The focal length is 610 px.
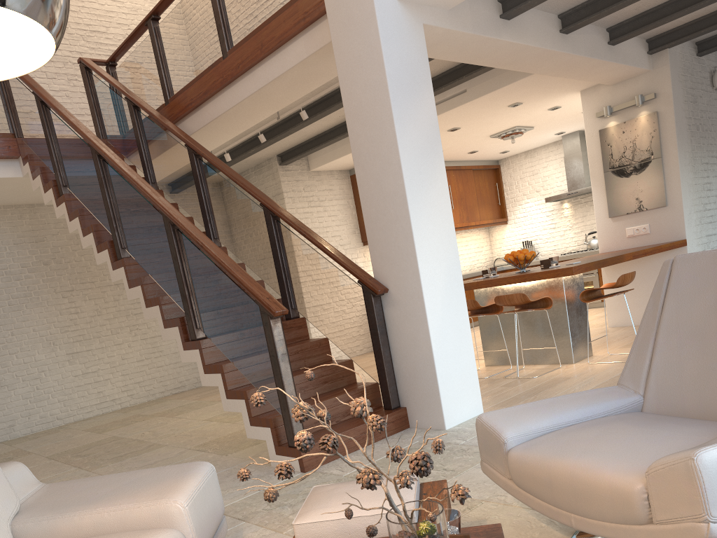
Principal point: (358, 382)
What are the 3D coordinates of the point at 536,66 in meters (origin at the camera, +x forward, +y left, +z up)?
(5.60, -1.63, 2.90)

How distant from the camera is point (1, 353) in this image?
7615mm

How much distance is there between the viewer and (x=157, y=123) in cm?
645

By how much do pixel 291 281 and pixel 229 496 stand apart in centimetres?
206

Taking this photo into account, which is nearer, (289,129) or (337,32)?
(337,32)

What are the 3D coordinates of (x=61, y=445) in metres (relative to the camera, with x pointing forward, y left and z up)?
(6.61, 3.22, -0.67)

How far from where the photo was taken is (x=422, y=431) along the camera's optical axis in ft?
14.3

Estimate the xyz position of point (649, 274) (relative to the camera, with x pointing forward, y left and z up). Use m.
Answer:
(7.08, -3.38, 1.25)

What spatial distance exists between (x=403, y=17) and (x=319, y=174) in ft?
16.7

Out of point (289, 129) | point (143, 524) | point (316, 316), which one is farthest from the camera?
point (289, 129)

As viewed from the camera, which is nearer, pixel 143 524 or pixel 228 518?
pixel 143 524

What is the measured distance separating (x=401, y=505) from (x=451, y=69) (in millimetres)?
6026

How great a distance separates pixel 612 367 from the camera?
529 centimetres

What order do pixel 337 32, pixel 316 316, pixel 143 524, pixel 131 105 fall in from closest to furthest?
1. pixel 143 524
2. pixel 337 32
3. pixel 316 316
4. pixel 131 105

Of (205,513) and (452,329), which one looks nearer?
(205,513)

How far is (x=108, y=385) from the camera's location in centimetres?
848

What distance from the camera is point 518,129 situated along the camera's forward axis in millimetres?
8573

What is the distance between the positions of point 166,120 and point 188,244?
2.30 m

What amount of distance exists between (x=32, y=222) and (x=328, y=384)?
18.0ft

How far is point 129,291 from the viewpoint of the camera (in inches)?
206

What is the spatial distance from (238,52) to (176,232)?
6.23ft

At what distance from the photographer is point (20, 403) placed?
305 inches

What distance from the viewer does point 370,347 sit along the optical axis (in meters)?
4.57
